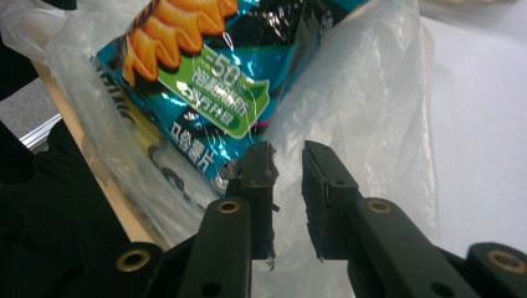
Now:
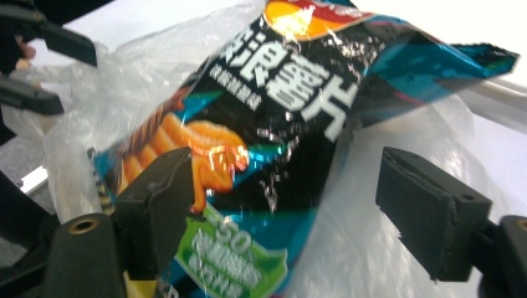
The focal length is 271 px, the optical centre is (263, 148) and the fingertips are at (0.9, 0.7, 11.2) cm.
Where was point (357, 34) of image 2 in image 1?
out of view
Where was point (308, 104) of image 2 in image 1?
out of view
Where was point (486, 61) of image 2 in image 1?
out of view
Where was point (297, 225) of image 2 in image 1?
[278, 58]
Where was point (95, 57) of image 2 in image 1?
out of view
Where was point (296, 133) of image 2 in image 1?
out of view
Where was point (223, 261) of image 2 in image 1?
[217, 92]
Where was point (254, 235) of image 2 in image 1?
[242, 68]
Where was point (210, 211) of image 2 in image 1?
[207, 51]
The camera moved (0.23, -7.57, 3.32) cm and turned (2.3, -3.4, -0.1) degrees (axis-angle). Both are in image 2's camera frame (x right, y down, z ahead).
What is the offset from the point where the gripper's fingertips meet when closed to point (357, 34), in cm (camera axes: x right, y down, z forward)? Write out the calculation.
Match in image 1: out of view, so can't triangulate
Estimated depth ≈ 12.3 cm
Right of the camera = (x - centre x) × depth / focal length = (357 - 263) × 12.3 / 271 = 4.3 cm
Down from the camera = (y - centre y) × depth / focal length = (34 - 148) × 12.3 / 271 = -5.2 cm
Offset = (right, down, depth) - fingertips = (4.3, -5.2, 12.3) - (0.9, 0.7, 11.2) = (3.4, -5.9, 1.1) cm
Between the fingers? no
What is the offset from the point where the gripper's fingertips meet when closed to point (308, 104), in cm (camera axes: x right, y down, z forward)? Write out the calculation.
Match in image 1: out of view, so can't triangulate
Estimated depth ≈ 11.9 cm
Right of the camera = (x - centre x) × depth / focal length = (308 - 263) × 11.9 / 271 = 2.0 cm
Down from the camera = (y - centre y) × depth / focal length = (104 - 148) × 11.9 / 271 = -1.9 cm
Offset = (right, down, depth) - fingertips = (2.0, -1.9, 11.9) - (0.9, 0.7, 11.2) = (1.1, -2.6, 0.7) cm
Between the fingers? no
